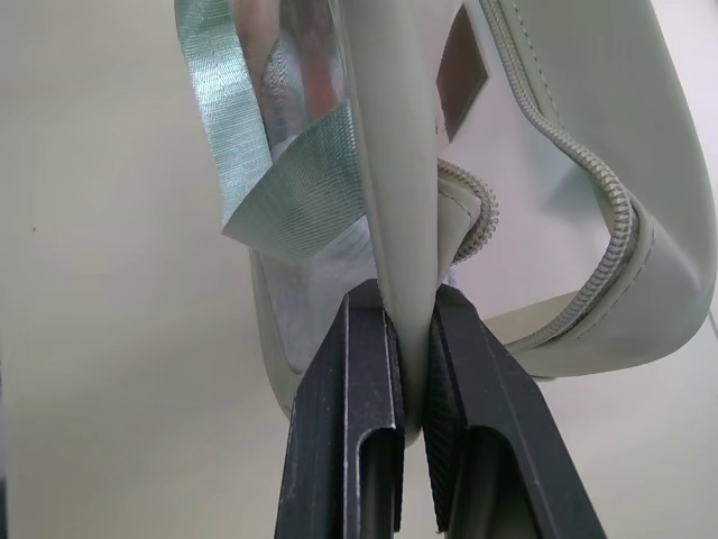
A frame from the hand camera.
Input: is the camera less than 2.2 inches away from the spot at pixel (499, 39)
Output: no
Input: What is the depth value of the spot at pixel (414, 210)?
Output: 2.7 inches
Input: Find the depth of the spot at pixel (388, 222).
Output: 2.8 inches
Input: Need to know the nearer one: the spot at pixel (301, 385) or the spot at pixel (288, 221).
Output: the spot at pixel (301, 385)
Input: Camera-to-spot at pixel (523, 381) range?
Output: 2.5 inches
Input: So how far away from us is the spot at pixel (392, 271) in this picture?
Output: 2.8 inches
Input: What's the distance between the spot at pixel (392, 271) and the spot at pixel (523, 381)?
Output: 1.0 inches
